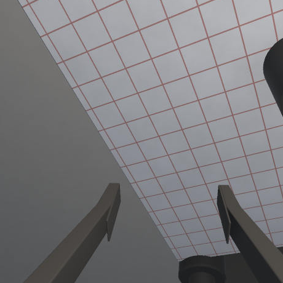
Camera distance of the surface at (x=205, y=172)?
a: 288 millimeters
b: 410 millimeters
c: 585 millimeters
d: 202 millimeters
b
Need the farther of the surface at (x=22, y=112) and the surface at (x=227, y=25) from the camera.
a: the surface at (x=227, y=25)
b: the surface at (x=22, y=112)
b
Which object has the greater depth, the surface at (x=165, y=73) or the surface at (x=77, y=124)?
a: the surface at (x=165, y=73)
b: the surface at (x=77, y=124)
b
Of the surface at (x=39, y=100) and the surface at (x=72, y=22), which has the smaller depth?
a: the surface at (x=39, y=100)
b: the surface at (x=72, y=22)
b
